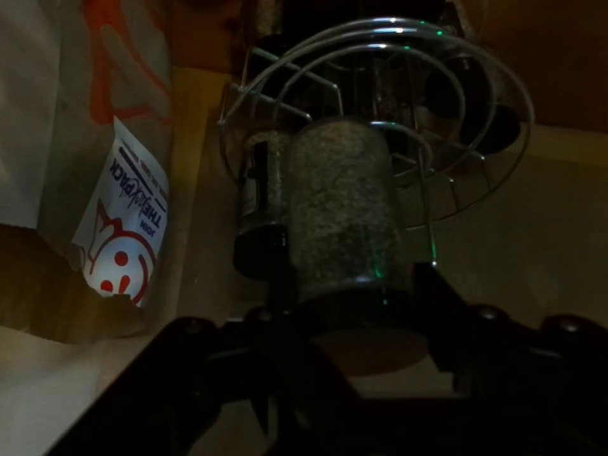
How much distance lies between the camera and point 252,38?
325 millimetres

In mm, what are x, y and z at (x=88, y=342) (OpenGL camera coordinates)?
(-152, -81, -318)

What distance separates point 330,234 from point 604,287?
0.35m

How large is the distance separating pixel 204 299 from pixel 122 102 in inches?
6.17

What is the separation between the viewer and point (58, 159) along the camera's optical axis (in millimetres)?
192

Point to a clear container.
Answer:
[346,202]

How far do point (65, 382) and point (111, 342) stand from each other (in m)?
0.04

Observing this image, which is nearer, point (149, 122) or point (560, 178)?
point (149, 122)

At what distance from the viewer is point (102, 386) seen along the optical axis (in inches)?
12.72

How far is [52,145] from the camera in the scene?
190 millimetres

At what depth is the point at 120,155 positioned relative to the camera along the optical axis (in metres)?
0.23

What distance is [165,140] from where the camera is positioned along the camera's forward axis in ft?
0.94

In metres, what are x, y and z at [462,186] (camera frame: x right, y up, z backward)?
(0.142, 0.038, -0.433)

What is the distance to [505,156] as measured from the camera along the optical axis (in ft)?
1.51

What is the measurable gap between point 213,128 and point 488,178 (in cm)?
25.5

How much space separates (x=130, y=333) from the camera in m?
0.33

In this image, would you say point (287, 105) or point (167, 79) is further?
point (167, 79)

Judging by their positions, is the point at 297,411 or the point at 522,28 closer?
the point at 297,411
